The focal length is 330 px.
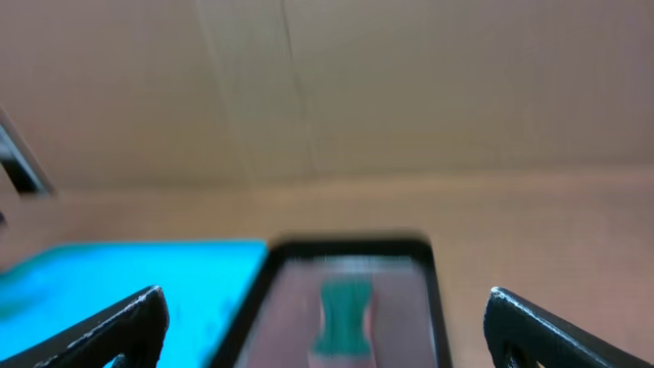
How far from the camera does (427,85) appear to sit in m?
0.540

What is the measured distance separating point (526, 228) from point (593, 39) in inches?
11.59

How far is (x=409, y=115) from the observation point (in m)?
0.569

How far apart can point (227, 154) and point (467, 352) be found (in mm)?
551

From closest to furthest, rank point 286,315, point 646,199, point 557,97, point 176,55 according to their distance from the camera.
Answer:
point 286,315 < point 646,199 < point 557,97 < point 176,55

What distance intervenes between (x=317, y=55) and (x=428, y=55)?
0.587 ft

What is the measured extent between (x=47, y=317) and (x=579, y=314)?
57.3 centimetres

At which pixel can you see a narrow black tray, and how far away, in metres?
(346, 245), 0.399 metres

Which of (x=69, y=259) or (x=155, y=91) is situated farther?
(x=155, y=91)

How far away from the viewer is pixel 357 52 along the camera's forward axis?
0.538 m

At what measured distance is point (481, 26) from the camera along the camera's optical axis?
1.594 ft

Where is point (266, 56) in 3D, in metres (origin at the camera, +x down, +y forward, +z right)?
(-0.216, 0.568, -0.099)

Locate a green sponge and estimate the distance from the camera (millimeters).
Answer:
(343, 312), 324 millimeters

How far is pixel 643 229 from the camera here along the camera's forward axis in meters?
0.386

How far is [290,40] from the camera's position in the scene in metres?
0.547

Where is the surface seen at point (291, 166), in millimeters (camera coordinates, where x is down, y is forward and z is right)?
(-33, 663, -64)

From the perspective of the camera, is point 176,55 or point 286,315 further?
point 176,55

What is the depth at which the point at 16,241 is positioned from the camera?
611 mm

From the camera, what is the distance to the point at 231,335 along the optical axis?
299 millimetres
